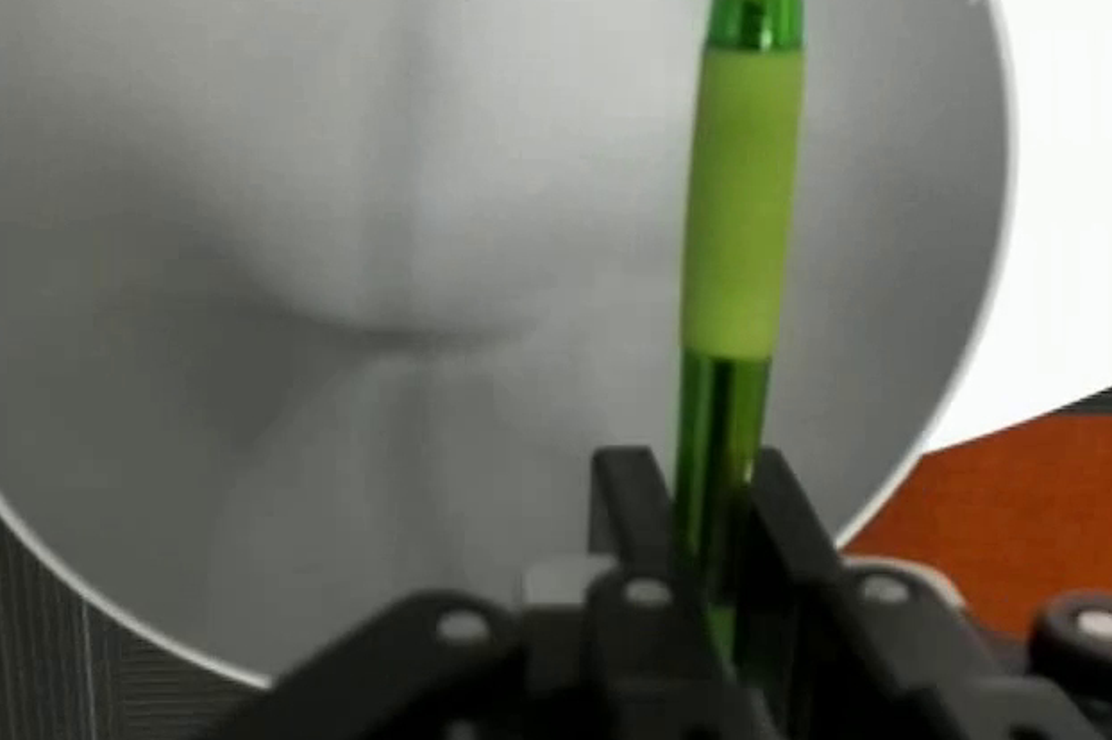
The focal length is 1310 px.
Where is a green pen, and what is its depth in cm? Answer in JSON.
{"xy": [749, 68], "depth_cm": 13.5}
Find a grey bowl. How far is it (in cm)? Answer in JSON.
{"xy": [288, 149], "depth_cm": 24.2}
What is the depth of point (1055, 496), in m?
1.125
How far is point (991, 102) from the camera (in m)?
0.196
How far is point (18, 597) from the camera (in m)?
1.151
